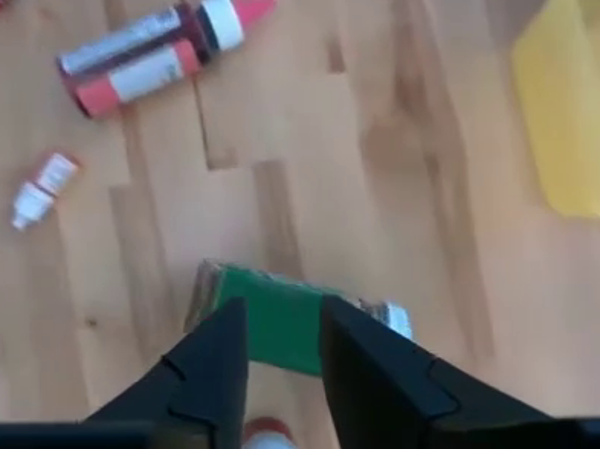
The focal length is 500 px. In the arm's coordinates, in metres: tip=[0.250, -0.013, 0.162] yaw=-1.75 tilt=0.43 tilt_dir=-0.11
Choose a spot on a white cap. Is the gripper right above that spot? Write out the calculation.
White cap: at (216, 5)
Going straight down, the gripper lands at: (275, 296)
Gap right in the image ≈ -0.030 m
Gap up in the image ≈ 0.149 m
Image right, in the arm's axes = (cos(yaw), sin(yaw)) = (cos(-1.75), sin(-1.75)) = (-0.178, -0.984)
Image up, in the arm's axes = (-sin(yaw), cos(yaw)) = (0.984, -0.178)
Move = gap right * image right + gap up * image up = -0.030 * (-0.178, -0.984) + 0.149 * (0.984, -0.178) = (0.152, 0.003) m
Target = tip + move = (0.250, -0.013) + (0.152, 0.003) = (0.402, -0.010) m
Length of the move = sqrt(0.152^2 + 0.003^2) = 0.152 m
Lined up (within 0.02 m)? 0.152 >= 0.02, so no
